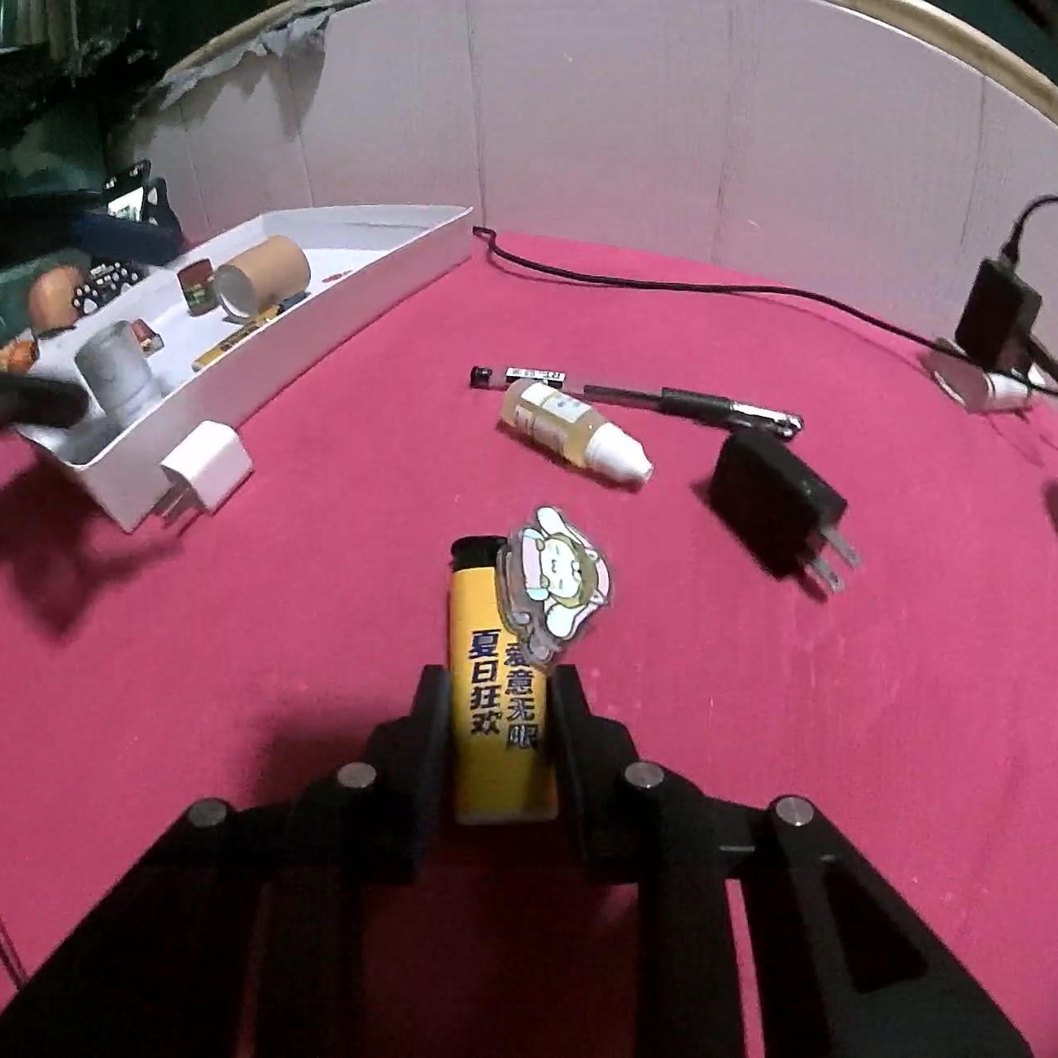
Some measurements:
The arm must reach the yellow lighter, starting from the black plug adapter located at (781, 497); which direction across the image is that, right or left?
left
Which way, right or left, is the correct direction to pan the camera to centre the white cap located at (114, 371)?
left
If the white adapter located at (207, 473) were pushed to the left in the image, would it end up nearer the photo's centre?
no
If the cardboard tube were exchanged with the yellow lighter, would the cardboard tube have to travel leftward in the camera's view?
no
